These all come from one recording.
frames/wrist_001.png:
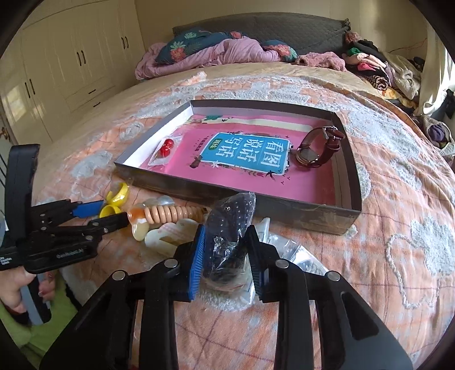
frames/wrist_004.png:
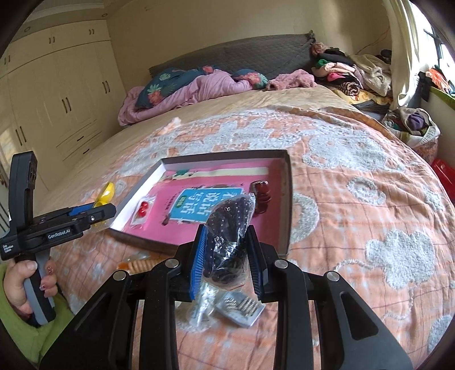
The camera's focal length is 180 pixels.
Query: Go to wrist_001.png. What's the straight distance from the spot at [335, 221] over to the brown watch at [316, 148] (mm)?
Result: 144 millimeters
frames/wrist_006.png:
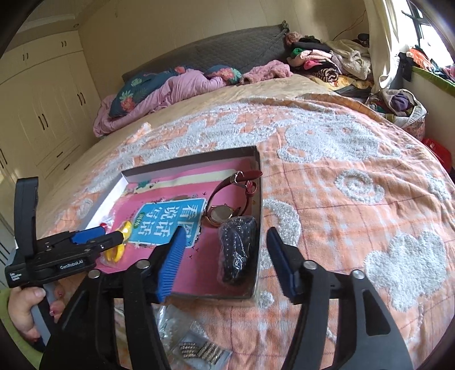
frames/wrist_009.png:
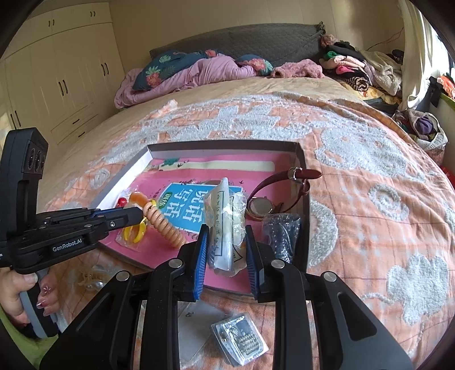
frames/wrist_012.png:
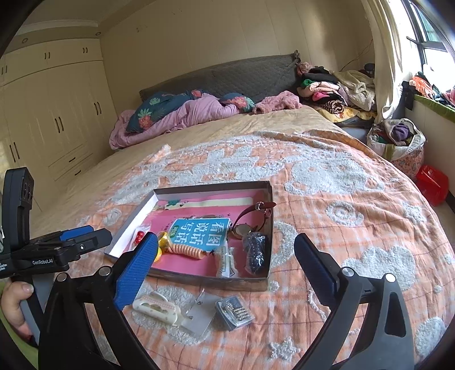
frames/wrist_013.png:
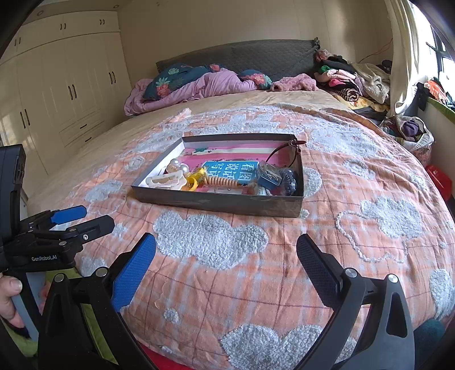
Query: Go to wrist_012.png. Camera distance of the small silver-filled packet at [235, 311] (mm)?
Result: 170 millimeters
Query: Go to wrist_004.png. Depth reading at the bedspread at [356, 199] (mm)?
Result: 220 millimeters
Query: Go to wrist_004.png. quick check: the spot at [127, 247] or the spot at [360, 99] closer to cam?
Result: the spot at [127, 247]
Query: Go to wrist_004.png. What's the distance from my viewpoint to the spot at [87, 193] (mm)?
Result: 466 millimeters
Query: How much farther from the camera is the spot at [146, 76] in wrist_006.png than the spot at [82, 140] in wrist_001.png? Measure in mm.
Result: 828 millimeters
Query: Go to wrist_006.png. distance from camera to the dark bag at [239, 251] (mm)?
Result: 144 millimeters
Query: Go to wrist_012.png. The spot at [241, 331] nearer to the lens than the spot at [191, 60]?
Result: yes
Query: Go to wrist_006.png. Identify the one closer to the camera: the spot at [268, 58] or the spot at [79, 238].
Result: the spot at [79, 238]
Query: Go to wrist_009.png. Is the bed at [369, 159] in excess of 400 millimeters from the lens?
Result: no
